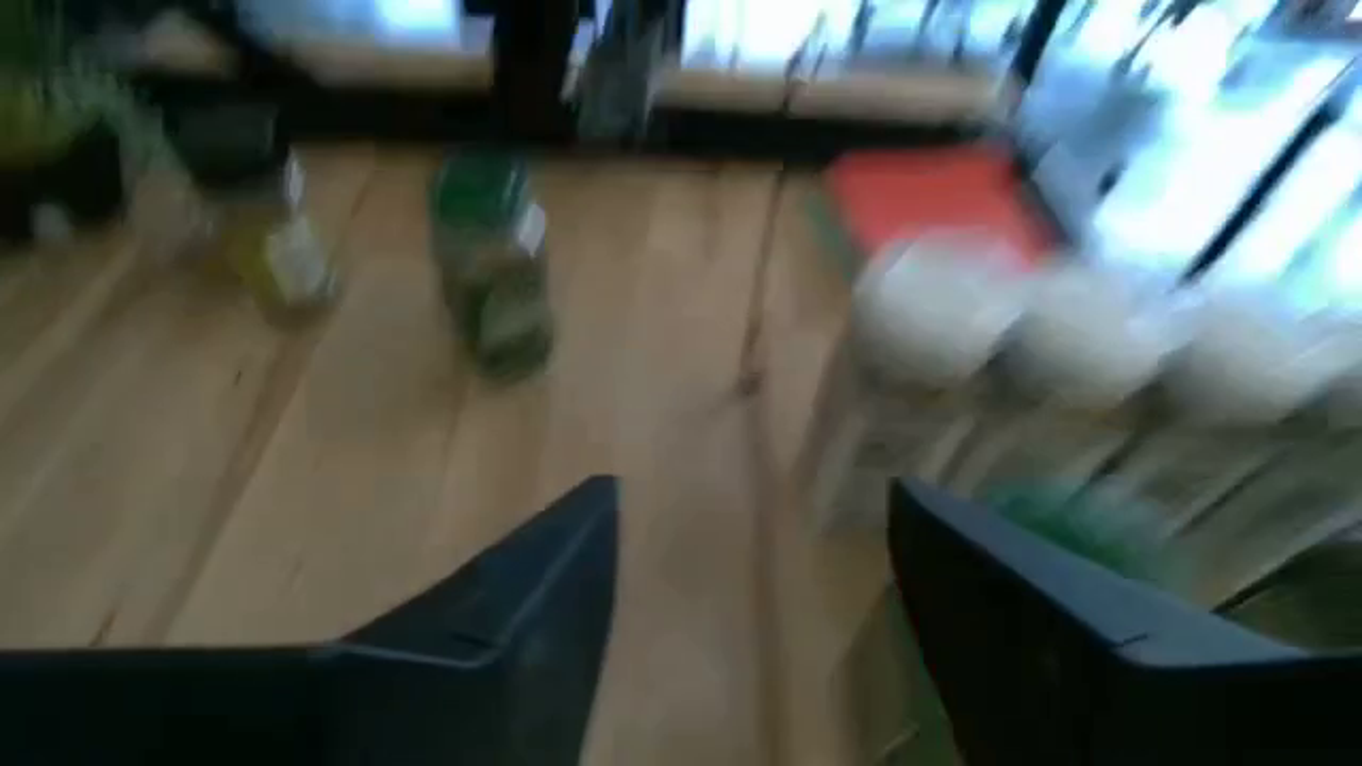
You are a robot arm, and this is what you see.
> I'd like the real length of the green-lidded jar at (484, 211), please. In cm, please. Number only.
10.8
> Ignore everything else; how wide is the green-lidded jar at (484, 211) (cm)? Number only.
4.6
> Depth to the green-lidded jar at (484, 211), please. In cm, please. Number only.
28.8
